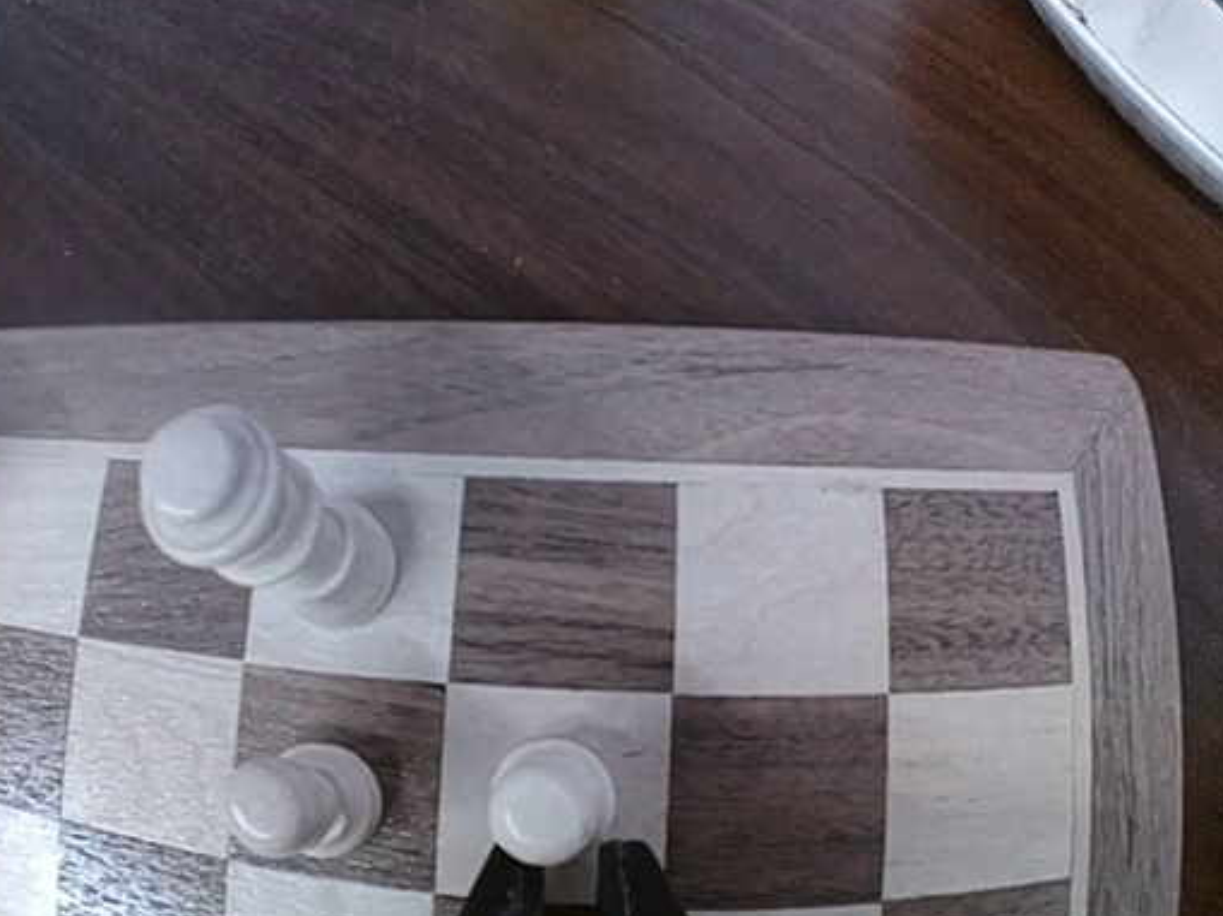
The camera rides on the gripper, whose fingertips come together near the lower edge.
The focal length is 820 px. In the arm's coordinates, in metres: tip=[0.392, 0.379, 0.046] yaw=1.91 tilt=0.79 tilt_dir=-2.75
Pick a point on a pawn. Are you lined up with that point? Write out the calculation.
Pawn: at (551, 796)
Where the gripper would land, going straight down: (573, 872)
Gap right in the image ~ 0.000 m
Gap up in the image ~ 0.012 m
Image right, in the arm's axes = (cos(yaw), sin(yaw)) = (cos(1.91), sin(1.91)) = (-0.333, 0.943)
Image up, in the arm's axes = (-sin(yaw), cos(yaw)) = (-0.943, -0.333)
Move = gap right * image right + gap up * image up = 0.000 * (-0.333, 0.943) + 0.012 * (-0.943, -0.333) = (-0.011, -0.004) m
New position = tip + move = (0.392, 0.379) + (-0.011, -0.004) = (0.381, 0.375) m
Distance to move = sqrt((-0.011)**2 + (-0.004)**2) = 0.012 m
Lined up (within 0.02 m)? 0.012 < 0.02, so yes
